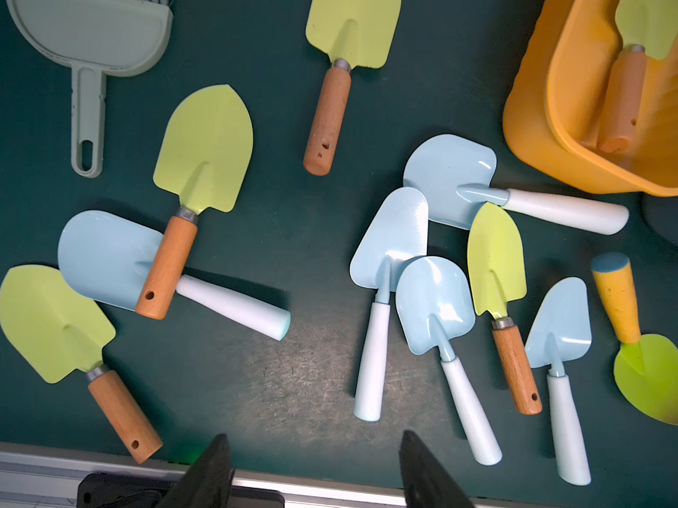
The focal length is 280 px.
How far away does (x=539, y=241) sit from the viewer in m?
0.301

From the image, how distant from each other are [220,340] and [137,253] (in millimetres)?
102

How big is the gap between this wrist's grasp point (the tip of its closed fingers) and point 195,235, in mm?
195

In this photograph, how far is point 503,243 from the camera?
0.291 m

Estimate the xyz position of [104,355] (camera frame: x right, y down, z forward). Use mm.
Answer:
(-220, 88, 243)

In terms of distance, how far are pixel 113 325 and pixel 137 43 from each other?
8.80 inches

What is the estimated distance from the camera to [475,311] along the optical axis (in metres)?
0.296

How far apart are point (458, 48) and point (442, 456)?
1.240 ft

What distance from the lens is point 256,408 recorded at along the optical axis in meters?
0.270

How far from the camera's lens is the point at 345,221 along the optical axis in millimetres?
267

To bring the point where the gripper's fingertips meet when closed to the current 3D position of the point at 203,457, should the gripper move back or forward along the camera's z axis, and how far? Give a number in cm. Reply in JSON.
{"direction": "back", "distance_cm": 1.8}

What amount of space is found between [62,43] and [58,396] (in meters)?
0.285

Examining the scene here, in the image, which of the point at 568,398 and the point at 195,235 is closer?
the point at 195,235

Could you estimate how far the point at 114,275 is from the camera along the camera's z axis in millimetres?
227

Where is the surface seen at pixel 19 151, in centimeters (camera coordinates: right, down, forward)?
(-26.7, -8.0, 21.9)

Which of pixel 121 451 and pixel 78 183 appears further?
pixel 121 451

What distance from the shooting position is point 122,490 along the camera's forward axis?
0.804ft

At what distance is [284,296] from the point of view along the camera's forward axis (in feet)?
0.869

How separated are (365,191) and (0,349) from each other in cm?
35.9

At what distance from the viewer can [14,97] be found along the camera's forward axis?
0.215 meters

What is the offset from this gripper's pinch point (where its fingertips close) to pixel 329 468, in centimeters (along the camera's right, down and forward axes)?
(-0.3, 15.7, 19.8)

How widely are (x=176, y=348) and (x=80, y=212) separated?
14.0 cm

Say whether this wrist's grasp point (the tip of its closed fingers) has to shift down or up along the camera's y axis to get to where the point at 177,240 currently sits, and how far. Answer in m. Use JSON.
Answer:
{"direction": "up", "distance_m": 0.065}

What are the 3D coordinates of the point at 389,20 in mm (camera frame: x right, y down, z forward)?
(40, -181, 250)

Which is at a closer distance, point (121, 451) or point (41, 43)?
point (41, 43)
